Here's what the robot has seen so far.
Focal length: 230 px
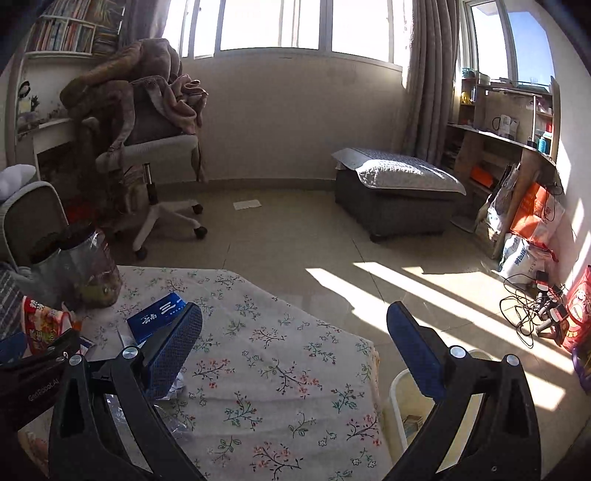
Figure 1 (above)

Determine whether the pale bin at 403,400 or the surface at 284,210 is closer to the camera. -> the pale bin at 403,400
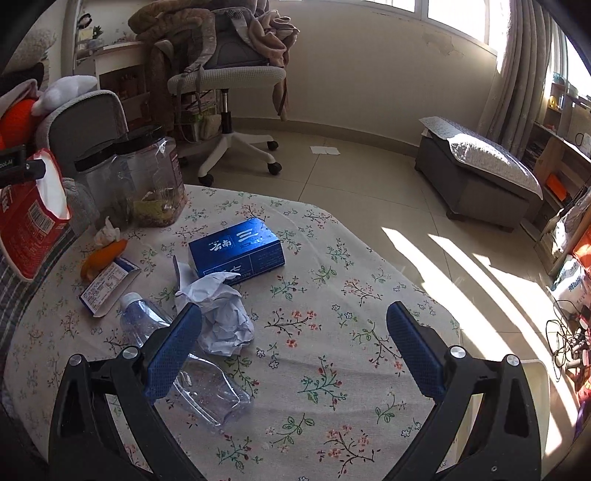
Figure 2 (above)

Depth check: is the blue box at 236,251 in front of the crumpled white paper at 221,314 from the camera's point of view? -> no
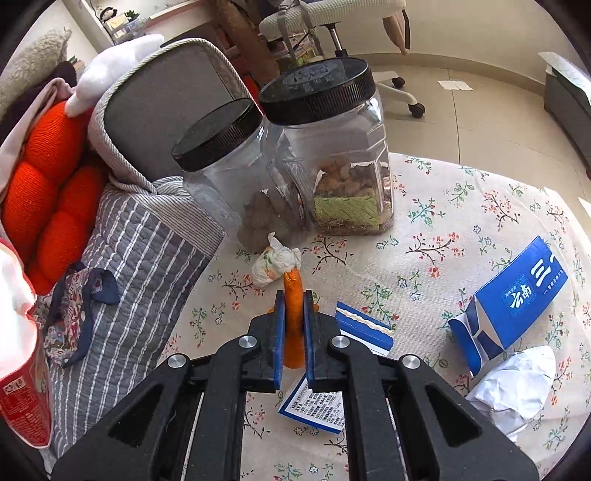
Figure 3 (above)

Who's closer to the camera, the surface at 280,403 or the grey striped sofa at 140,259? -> the surface at 280,403
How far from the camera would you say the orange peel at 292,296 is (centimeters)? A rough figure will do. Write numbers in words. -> eleven centimetres
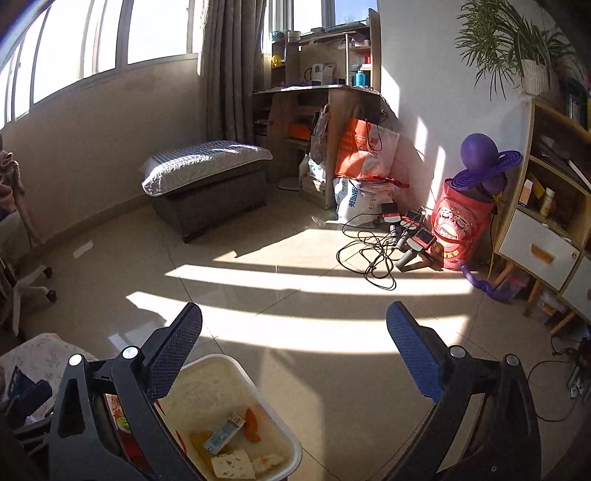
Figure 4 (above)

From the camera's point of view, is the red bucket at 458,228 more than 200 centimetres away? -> no
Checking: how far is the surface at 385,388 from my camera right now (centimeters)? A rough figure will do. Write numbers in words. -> forty-seven centimetres
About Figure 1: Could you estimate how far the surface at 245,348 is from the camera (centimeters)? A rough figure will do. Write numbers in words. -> thirty centimetres
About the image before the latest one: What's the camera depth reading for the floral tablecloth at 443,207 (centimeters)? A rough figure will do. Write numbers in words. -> twenty-one centimetres
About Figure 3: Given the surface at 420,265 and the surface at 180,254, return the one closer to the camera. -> the surface at 420,265
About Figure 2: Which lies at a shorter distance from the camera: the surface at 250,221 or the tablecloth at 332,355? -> the tablecloth at 332,355
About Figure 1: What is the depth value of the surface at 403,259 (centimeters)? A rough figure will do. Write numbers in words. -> ninety-five centimetres
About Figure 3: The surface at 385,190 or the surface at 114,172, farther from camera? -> the surface at 114,172
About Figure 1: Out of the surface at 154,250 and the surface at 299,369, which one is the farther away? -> the surface at 154,250
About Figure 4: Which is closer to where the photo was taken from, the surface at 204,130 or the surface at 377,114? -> the surface at 377,114
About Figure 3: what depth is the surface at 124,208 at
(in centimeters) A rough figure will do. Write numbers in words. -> twenty-three centimetres
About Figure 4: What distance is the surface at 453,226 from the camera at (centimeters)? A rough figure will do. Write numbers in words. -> seventy-five centimetres
